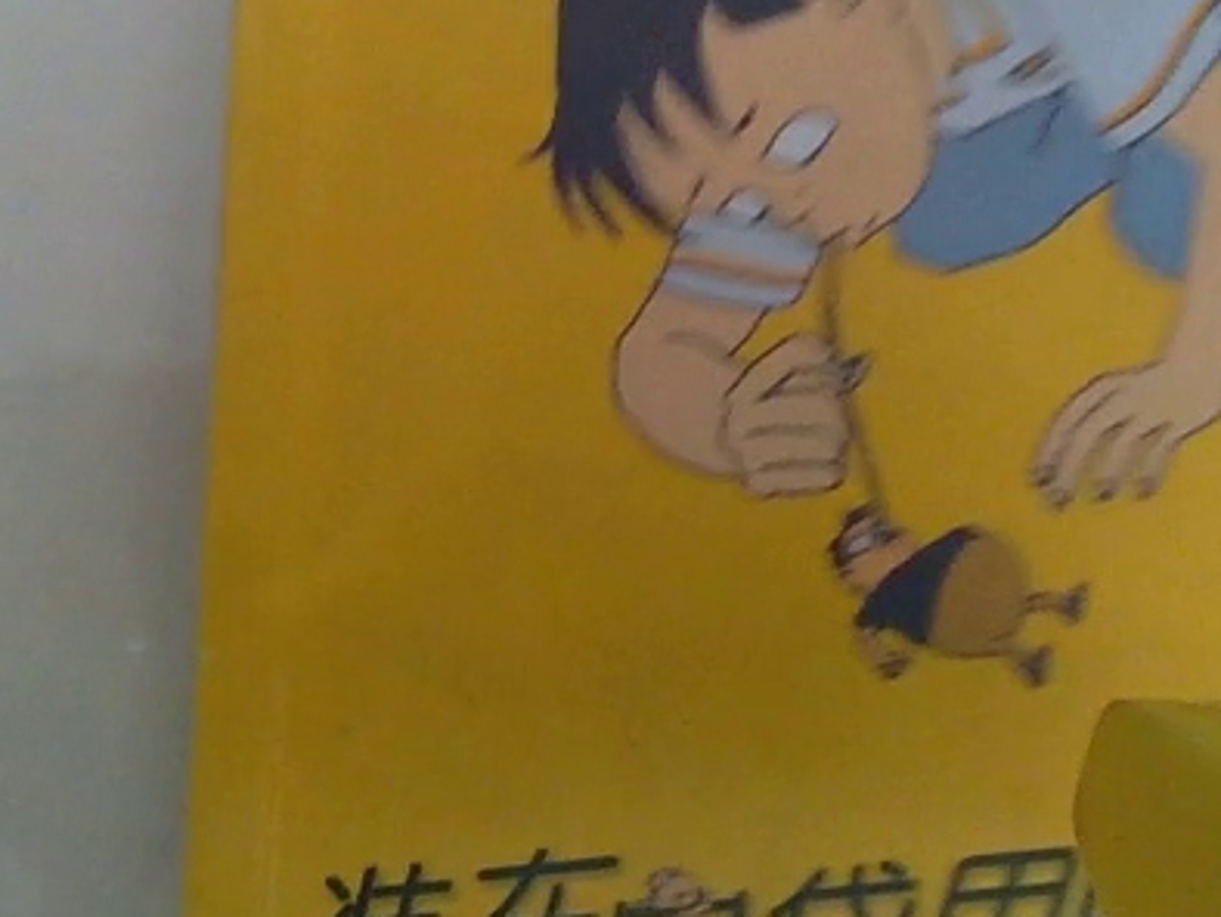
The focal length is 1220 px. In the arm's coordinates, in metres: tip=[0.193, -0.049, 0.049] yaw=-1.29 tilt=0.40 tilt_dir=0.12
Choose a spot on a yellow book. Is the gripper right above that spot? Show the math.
Yellow book: pixel (832, 277)
Going straight down, the gripper lands at: (454, 670)
Offset right in the picture ~ 0.034 m
Offset up in the picture ~ 0.036 m
Picture right, in the arm's axes = (cos(yaw), sin(yaw)) = (cos(-1.29), sin(-1.29)) = (0.277, -0.961)
Picture up, in the arm's axes = (-sin(yaw), cos(yaw)) = (0.961, 0.277)
Move = offset right * picture right + offset up * picture up = 0.034 * (0.277, -0.961) + 0.036 * (0.961, 0.277) = (0.044, -0.023) m
Goal = tip + move = (0.193, -0.049) + (0.044, -0.023) = (0.237, -0.072) m
Length of the move = sqrt(0.044**2 + (-0.023)**2) = 0.050 m
Lined up (within 0.02 m)? 0.050 >= 0.02, so no
